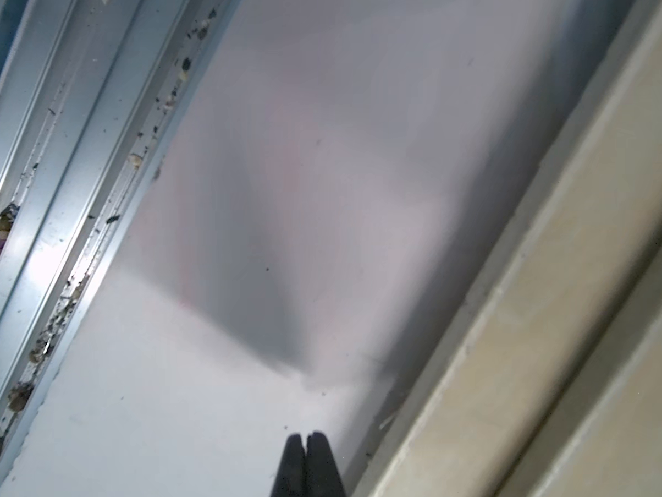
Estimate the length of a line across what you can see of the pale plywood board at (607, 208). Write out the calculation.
Real size: about 3.0 cm
Edge pixels: (541, 170), (656, 236)
Size in the image = sqrt((656 - 541)^2 + (236 - 170)^2) = 133 px
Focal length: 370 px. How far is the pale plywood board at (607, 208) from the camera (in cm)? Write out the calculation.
Distance from the camera = focal length * real size / size in the image = 370 * 3.0 / 133 = 8.3 cm
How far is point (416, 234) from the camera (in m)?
0.102
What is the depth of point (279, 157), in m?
0.097
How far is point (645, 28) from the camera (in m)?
0.077
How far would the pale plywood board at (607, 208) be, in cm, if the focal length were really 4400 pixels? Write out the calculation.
Distance from the camera = focal length * real size / size in the image = 4400 * 3.0 / 133 = 99.2 cm
